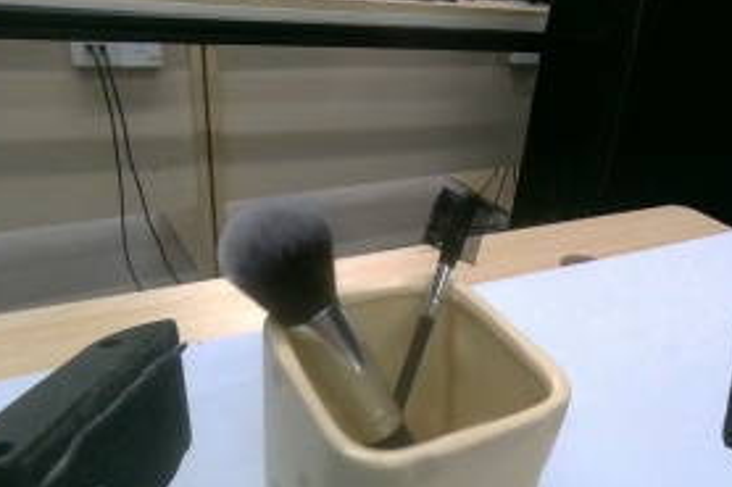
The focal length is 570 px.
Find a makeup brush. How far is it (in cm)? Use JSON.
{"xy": [275, 243], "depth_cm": 16.5}
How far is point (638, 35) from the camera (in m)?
1.320
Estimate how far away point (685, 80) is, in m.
1.218
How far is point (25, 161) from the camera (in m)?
1.163
